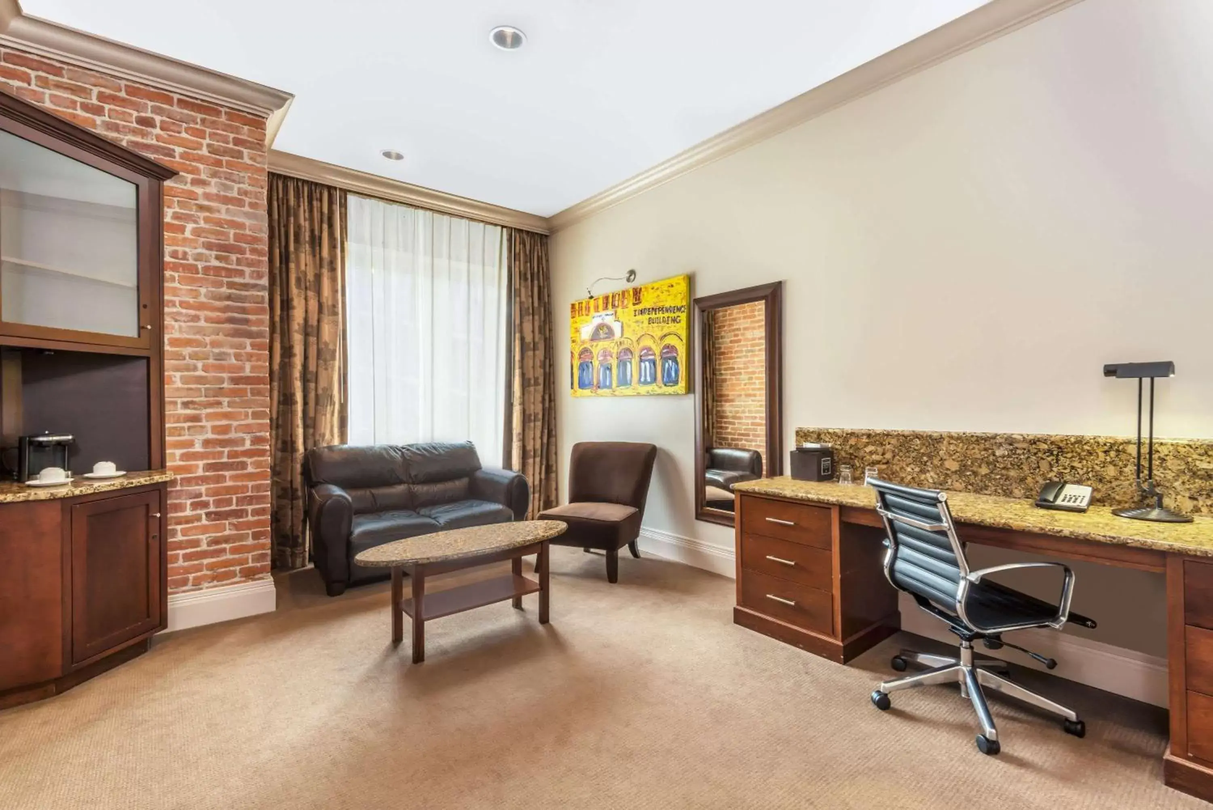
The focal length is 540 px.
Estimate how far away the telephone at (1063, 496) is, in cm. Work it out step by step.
Edges: (1038, 494), (1090, 501)
Physical size across the view ≈ 21.6 cm
Size in pixels = sqrt((1090 - 1038)^2 + (501 - 494)^2) = 52 px
Distance = focal length * physical size / size in pixels = 540 * 21.6 / 52 = 224.3 cm
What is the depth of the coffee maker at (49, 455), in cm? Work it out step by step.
Edges: (18, 459), (69, 459)
Physical size across the view ≈ 23.7 cm
Size in pixels = 69 - 18 = 51 px
Distance = focal length * physical size / size in pixels = 540 * 23.7 / 51 = 250.9 cm
